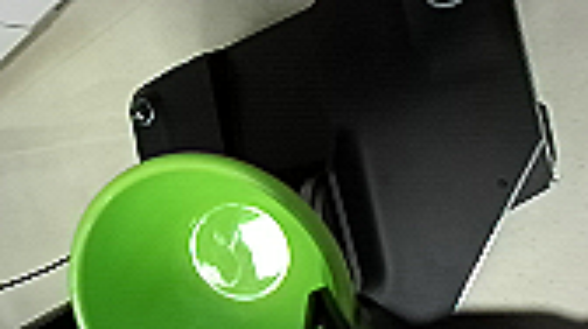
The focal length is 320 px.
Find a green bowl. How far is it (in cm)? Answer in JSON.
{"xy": [204, 250], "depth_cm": 17.5}
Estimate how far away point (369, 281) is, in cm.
40.0
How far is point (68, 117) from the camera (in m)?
1.215
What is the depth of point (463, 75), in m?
0.357
